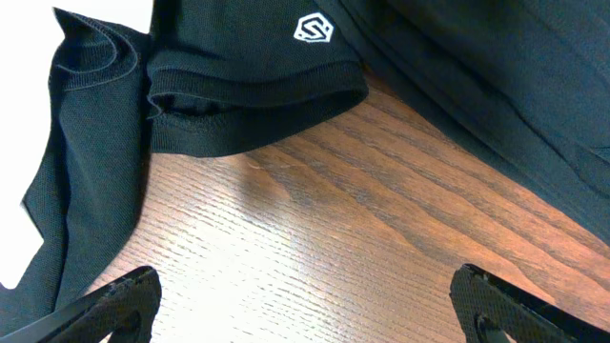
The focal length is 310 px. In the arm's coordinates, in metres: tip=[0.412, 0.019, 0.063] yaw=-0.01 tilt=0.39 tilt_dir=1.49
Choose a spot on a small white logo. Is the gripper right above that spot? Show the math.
Small white logo: at (315, 31)
Spot straight below the gripper: (301, 225)
Offset right in the picture ~ 0.005 m
Offset up in the picture ~ 0.097 m
Picture right, in the arm's axes = (cos(yaw), sin(yaw)) = (cos(-0.01), sin(-0.01)) = (1.000, -0.010)
Picture up, in the arm's axes = (-sin(yaw), cos(yaw)) = (0.010, 1.000)
Move = offset right * picture right + offset up * picture up = 0.005 * (1.000, -0.010) + 0.097 * (0.010, 1.000) = (0.006, 0.097) m
Target = tip + move = (0.412, 0.019) + (0.006, 0.097) = (0.418, 0.116) m
Distance to move = sqrt(0.006**2 + 0.097**2) = 0.097 m
Lined up (within 0.02 m)? 0.097 >= 0.02, so no
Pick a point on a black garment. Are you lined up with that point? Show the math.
Black garment: at (494, 65)
Spot straight below the gripper: (301, 225)
Offset right in the picture ~ 0.097 m
Offset up in the picture ~ 0.085 m
Picture right, in the arm's axes = (cos(yaw), sin(yaw)) = (cos(-0.01), sin(-0.01)) = (1.000, -0.010)
Picture up, in the arm's axes = (-sin(yaw), cos(yaw)) = (0.010, 1.000)
Move = offset right * picture right + offset up * picture up = 0.097 * (1.000, -0.010) + 0.085 * (0.010, 1.000) = (0.098, 0.084) m
Target = tip + move = (0.412, 0.019) + (0.098, 0.084) = (0.510, 0.103) m
Distance to move = sqrt(0.098**2 + 0.084**2) = 0.129 m
Lined up (within 0.02 m)? 0.129 >= 0.02, so no
